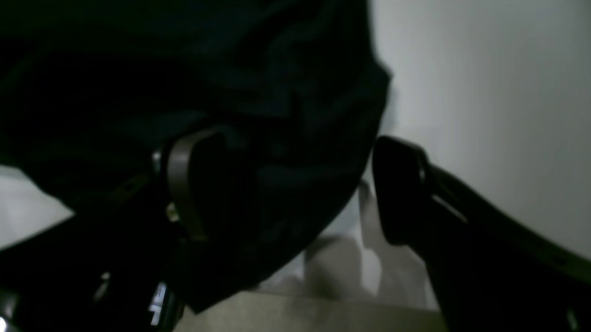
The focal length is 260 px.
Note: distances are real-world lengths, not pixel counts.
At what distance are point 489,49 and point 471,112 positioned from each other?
0.172ft

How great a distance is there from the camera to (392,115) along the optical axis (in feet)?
0.62

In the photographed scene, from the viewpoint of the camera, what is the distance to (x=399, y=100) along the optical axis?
0.19 metres

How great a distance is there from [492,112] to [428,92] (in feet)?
0.17

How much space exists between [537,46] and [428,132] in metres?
0.12

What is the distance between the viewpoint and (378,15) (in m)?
0.19

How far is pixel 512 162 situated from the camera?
0.20 m

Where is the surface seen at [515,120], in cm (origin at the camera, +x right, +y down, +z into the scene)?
(16.9, -3.5, 19.6)

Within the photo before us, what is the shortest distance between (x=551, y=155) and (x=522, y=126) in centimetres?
3.2

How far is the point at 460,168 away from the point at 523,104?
0.07 metres

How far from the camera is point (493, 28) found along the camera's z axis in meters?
0.20

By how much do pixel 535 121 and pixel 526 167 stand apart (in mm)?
36

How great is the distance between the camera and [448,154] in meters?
0.19

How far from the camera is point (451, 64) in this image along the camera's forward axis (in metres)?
0.19

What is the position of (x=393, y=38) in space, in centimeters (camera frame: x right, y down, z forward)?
(7.3, -9.5, 19.1)

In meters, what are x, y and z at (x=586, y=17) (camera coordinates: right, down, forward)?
(0.239, -0.122, 0.206)

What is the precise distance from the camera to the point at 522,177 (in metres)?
0.20

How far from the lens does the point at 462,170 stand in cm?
19.1
